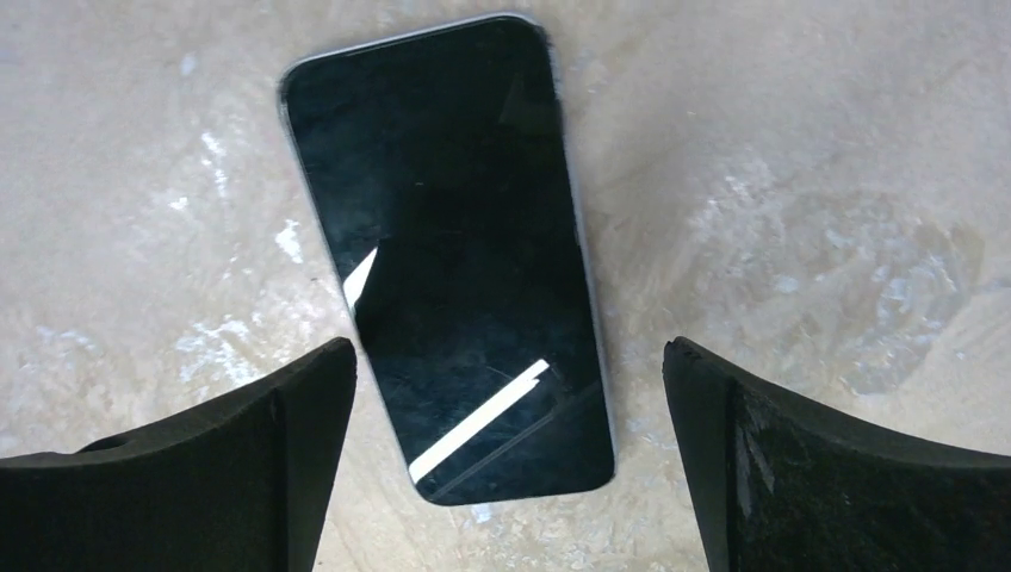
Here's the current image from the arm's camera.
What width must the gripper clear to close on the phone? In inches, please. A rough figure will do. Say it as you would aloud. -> three inches
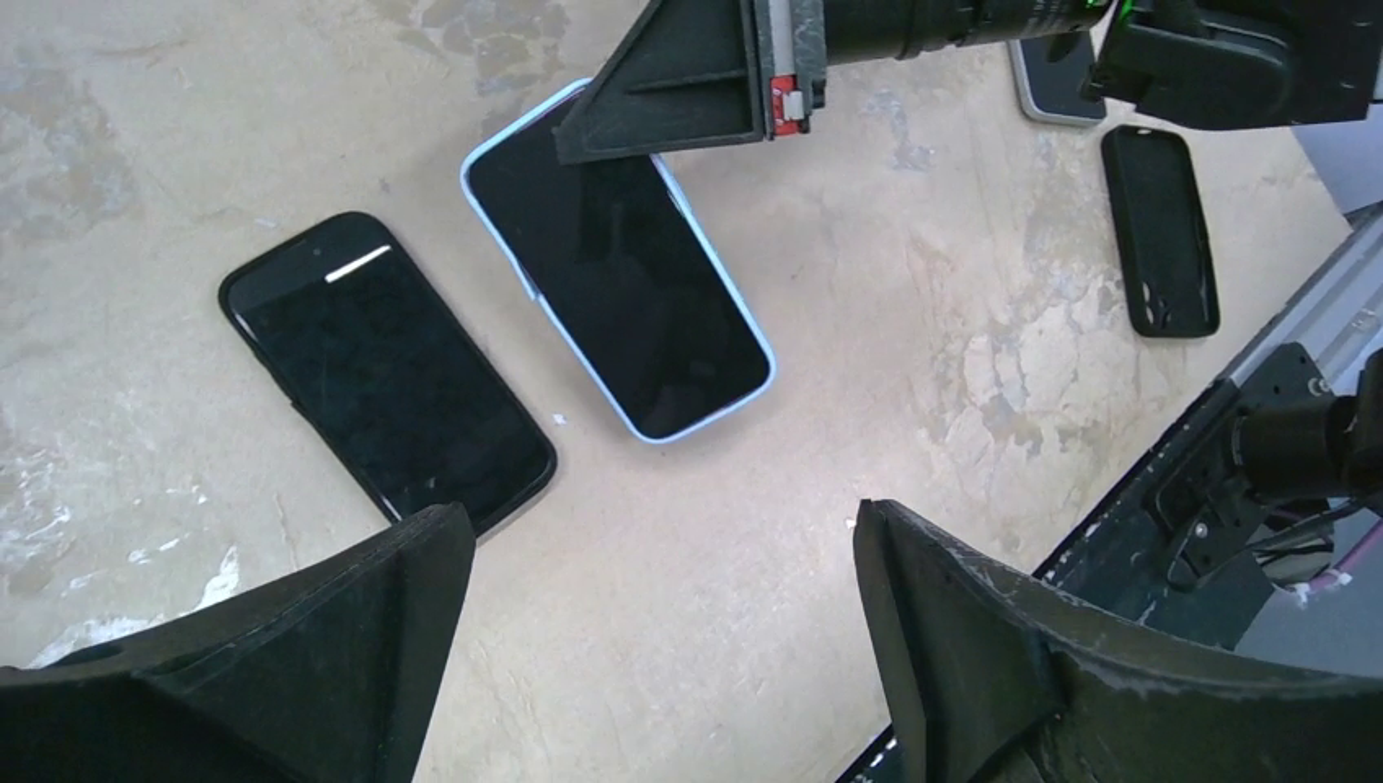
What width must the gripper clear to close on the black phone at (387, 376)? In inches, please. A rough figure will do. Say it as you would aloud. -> three inches
